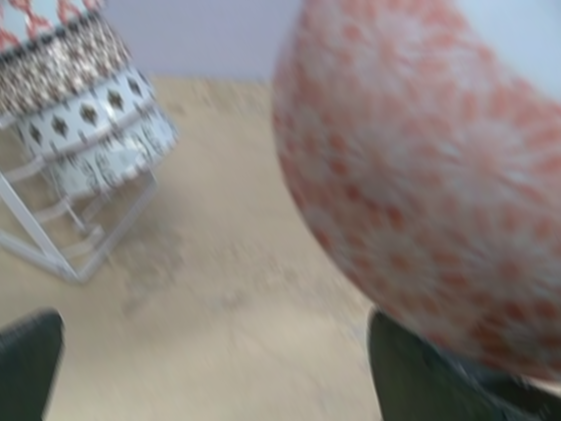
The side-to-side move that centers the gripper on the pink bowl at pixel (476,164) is 4 cm to the right.
